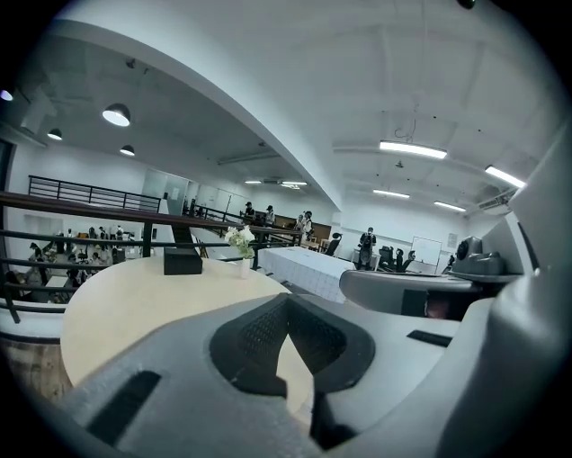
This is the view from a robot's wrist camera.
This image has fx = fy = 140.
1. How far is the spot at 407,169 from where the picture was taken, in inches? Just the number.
112.2
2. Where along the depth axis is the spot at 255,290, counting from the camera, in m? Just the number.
0.671
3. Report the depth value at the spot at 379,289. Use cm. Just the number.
8.6
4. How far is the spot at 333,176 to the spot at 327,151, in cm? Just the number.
85.2
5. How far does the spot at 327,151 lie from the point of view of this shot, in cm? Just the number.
291.4
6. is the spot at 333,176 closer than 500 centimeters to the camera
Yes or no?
Yes
